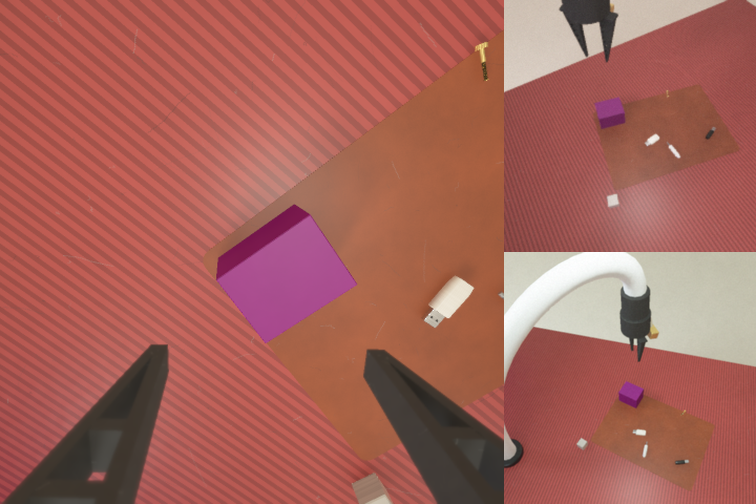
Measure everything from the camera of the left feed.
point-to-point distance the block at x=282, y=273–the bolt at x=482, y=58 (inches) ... 7.7
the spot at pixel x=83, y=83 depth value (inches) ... 9.5
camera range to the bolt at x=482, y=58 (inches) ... 9.9
